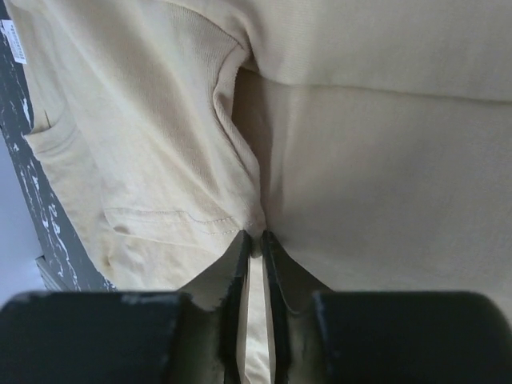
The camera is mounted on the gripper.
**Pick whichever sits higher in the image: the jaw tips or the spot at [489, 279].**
The jaw tips.

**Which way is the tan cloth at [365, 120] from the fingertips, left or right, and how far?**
Right 3.7 cm.

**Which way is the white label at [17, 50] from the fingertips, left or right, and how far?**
Left 20.0 cm.

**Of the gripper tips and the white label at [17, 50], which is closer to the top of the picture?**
The white label at [17, 50].

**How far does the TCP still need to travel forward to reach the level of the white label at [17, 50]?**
Approximately 17.9 cm.

